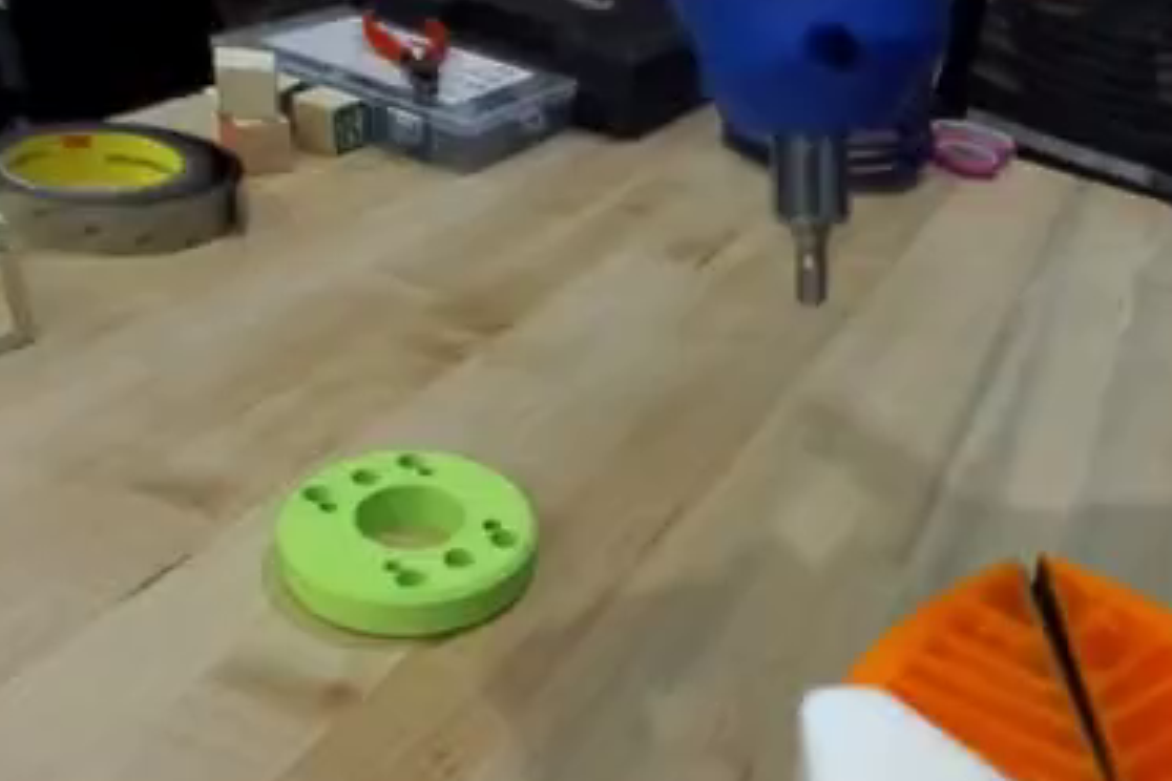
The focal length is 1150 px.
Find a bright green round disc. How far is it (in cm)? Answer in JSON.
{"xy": [404, 527], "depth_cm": 42.3}
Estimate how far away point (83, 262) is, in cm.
54.7
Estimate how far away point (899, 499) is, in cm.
50.7
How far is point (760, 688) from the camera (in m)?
0.40
